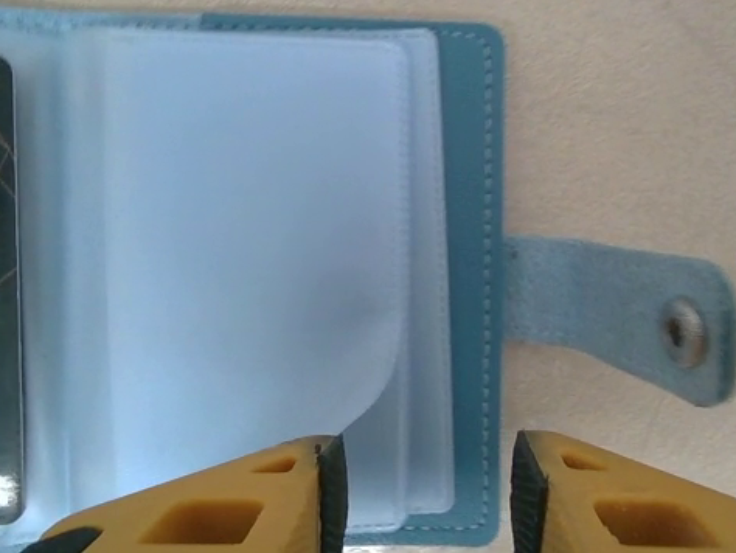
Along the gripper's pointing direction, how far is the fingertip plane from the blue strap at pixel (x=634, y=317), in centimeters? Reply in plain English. The along-axis distance from the fingertips to the blue strap at pixel (x=634, y=317) works out to 1.6 centimeters.
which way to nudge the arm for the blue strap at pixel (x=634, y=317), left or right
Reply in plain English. Aligning the TCP with the blue strap at pixel (x=634, y=317) requires a shift to the right.
